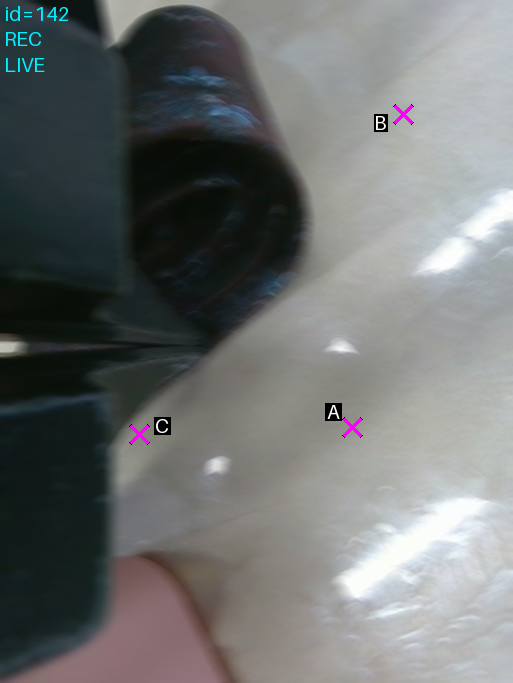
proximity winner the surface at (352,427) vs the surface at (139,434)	The surface at (352,427).
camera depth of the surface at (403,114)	13 cm.
